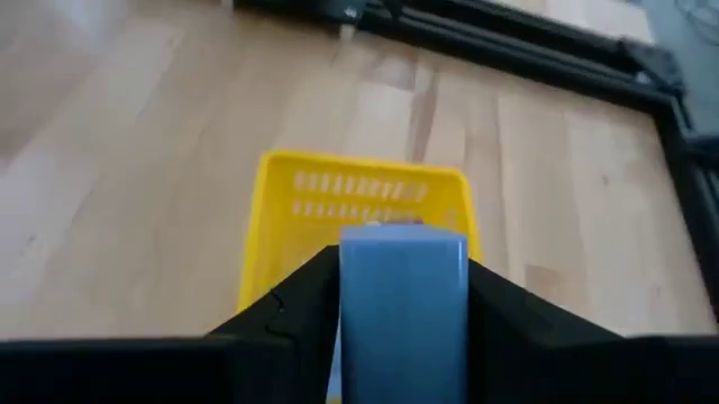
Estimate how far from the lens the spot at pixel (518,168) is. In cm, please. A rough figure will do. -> Around 28 cm.
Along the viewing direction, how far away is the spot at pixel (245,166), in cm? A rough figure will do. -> Around 24 cm.
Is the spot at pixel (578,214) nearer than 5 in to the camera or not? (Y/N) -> N.
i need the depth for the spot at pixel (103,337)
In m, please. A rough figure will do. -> Around 0.18 m.
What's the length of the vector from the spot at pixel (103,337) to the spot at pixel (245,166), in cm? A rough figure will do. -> Around 12 cm.
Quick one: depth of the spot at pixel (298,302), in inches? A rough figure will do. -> Around 3 in.
